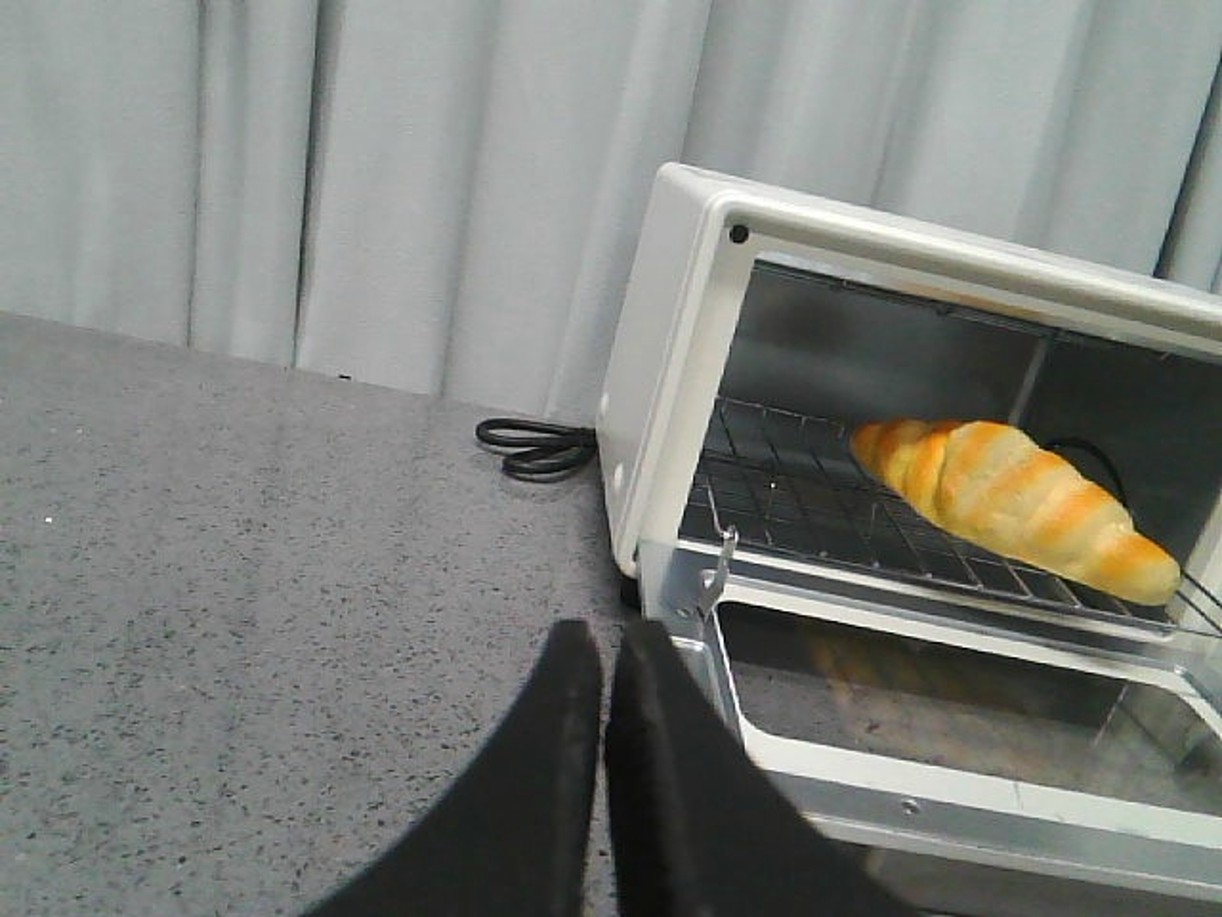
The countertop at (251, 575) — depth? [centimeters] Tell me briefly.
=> The countertop at (251, 575) has a depth from the camera of 41.2 centimeters.
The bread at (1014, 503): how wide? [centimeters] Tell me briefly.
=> The breadth of the bread at (1014, 503) is about 5.5 centimeters.
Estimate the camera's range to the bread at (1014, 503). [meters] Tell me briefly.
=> In camera coordinates, the bread at (1014, 503) has a depth of 0.419 meters.
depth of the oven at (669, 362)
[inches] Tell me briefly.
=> The estimated depth of the oven at (669, 362) from the camera is 15.9 inches.
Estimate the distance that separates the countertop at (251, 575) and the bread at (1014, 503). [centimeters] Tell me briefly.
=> A string stretched from the countertop at (251, 575) to the bread at (1014, 503) would measure 33.7 centimeters.
